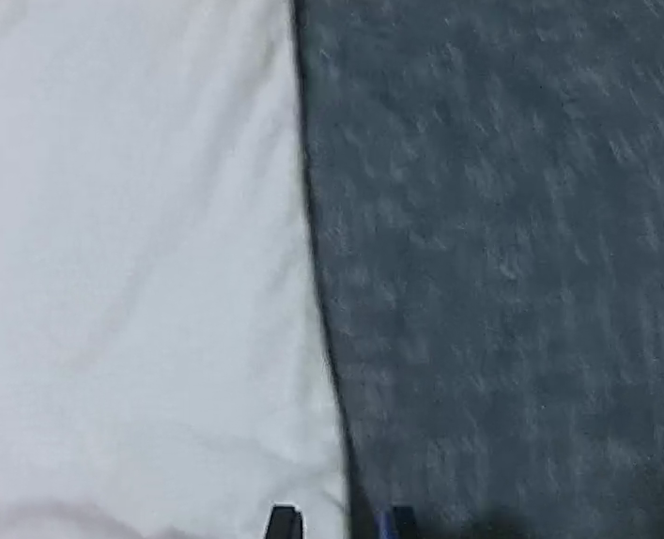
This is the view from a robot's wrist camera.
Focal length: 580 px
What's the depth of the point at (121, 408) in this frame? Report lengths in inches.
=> 8.0 in
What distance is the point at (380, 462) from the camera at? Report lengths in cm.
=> 15.1 cm
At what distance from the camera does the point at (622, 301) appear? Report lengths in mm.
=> 136 mm
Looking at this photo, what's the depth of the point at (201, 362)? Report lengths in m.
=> 0.194 m
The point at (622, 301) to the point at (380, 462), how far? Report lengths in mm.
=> 78 mm
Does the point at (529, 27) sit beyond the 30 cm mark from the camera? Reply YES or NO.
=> NO
